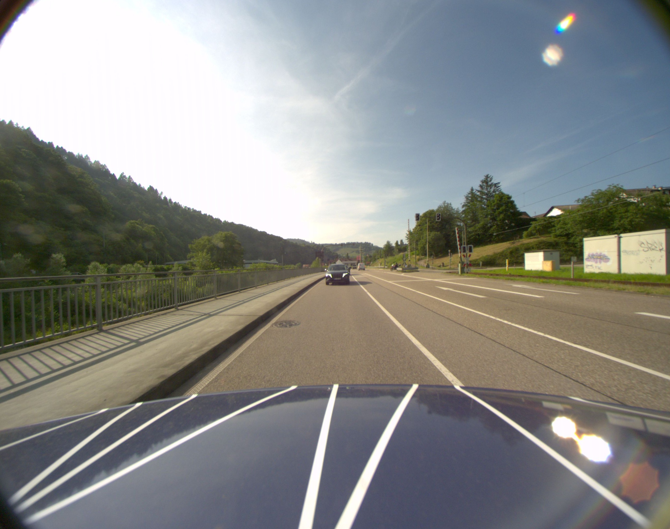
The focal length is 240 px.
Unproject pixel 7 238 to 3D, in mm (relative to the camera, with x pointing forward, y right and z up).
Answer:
(52007, -72693, 6281)

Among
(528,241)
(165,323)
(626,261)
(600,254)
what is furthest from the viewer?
(528,241)

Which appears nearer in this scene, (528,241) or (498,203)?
(528,241)

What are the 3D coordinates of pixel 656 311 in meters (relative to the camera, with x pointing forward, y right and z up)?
(6.85, 9.34, -1.28)

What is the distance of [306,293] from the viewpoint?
14.2 metres

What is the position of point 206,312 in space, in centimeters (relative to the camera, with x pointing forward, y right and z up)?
(779, -430, -149)

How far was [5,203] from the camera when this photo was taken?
49.5 metres

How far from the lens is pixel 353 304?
10.0 metres

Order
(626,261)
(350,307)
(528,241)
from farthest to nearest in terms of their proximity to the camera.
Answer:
1. (528,241)
2. (626,261)
3. (350,307)

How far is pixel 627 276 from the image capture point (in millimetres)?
16464

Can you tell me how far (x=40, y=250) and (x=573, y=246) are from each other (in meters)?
125

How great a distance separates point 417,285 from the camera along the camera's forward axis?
1742cm

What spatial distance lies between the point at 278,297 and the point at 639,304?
1327cm

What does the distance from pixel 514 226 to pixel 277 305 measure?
76.5 meters

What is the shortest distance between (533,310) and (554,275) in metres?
18.7

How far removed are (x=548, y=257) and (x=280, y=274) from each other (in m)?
28.9

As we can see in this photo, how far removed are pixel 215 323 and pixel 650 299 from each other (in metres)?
14.4

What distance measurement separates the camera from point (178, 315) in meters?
7.32

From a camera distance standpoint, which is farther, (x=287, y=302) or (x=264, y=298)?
(x=264, y=298)

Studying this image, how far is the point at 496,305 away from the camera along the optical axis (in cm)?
851

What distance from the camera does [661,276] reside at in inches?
599

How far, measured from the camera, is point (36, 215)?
253 ft

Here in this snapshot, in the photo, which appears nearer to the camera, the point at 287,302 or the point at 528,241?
the point at 287,302
